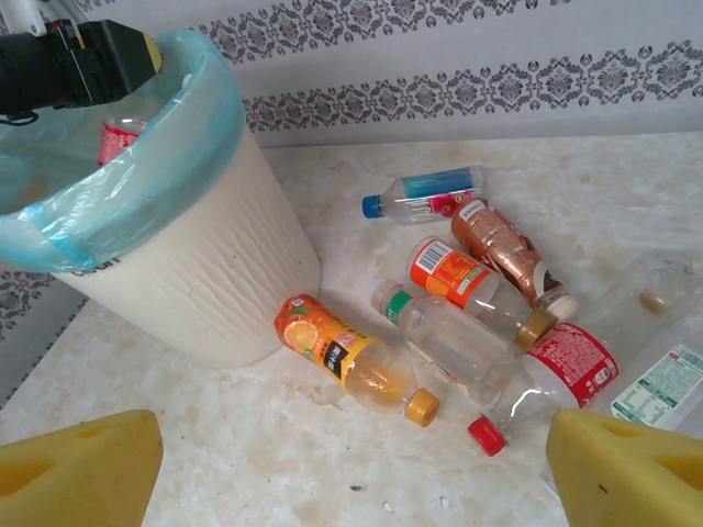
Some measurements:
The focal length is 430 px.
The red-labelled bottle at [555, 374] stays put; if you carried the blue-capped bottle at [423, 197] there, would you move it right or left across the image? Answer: right
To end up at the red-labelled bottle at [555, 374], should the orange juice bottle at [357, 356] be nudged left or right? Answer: right
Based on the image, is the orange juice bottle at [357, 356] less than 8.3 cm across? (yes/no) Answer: Yes
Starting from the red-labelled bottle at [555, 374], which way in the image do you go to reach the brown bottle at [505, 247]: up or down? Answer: up
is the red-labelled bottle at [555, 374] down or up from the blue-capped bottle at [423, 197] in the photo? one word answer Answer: down
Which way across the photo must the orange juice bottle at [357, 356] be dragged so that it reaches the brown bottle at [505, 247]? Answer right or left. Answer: right
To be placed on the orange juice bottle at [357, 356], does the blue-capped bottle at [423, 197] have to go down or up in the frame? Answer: down
